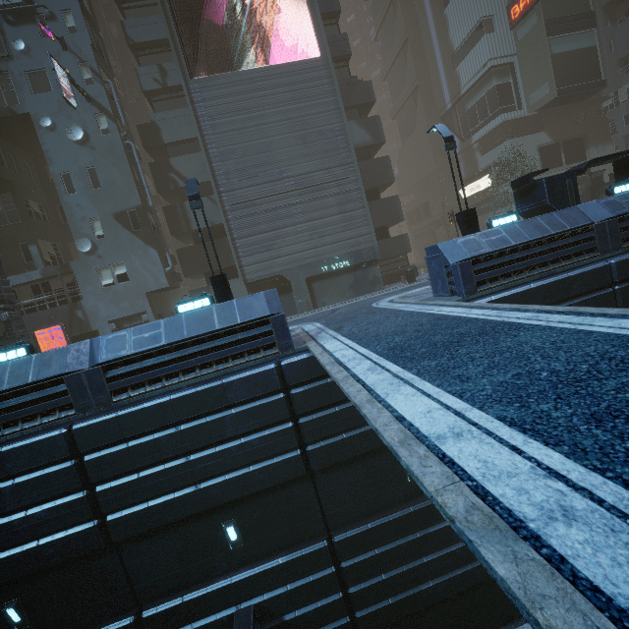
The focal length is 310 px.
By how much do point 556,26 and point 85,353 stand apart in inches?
1720

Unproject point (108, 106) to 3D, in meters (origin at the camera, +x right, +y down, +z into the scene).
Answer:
(-12.73, -12.85, 19.44)

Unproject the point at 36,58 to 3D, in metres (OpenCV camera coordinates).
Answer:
(-16.51, -15.23, 18.70)

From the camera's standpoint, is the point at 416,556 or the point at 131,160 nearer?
the point at 416,556

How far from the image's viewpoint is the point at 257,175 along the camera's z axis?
19.6m

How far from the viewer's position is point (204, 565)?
9648mm

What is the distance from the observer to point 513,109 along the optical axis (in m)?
31.8

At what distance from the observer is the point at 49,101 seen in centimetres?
1894

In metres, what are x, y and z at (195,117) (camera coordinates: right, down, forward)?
(-7.16, -11.82, 18.86)

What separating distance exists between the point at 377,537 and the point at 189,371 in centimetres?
811

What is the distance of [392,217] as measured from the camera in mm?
24266

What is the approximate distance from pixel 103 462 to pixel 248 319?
18.4ft

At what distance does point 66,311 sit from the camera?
19797 millimetres

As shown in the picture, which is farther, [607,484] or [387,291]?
[387,291]

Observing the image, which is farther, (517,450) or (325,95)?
(325,95)

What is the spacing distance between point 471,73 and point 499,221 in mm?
31243

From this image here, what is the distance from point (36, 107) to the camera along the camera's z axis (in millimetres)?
18859

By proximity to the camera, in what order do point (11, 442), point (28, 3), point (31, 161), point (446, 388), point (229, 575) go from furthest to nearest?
point (31, 161) → point (28, 3) → point (229, 575) → point (11, 442) → point (446, 388)

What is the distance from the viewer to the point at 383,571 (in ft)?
34.6

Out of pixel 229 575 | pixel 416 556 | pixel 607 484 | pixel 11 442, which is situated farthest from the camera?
pixel 416 556

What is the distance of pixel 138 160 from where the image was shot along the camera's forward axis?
19.9m

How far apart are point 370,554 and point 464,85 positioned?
43.2 m

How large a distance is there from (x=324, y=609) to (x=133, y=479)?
7.40 m
